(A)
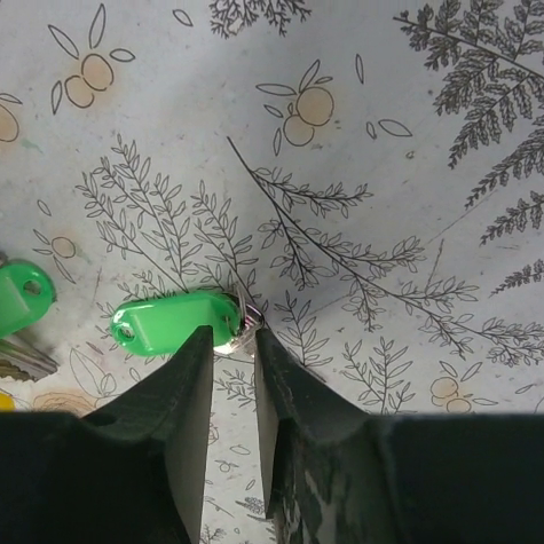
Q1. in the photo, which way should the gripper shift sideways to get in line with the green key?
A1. Left

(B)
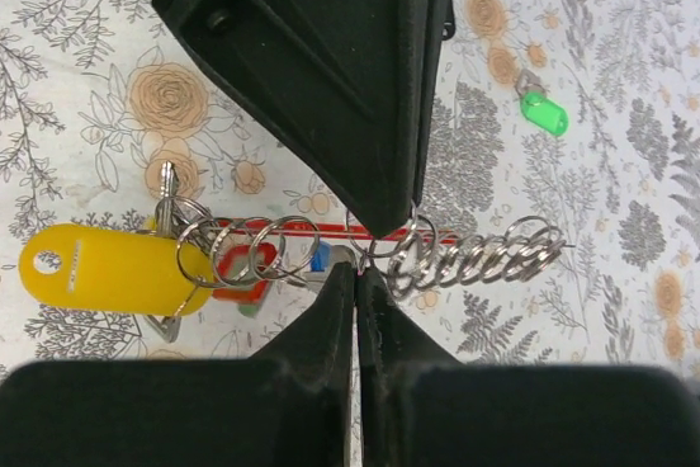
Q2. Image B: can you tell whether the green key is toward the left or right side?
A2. Right

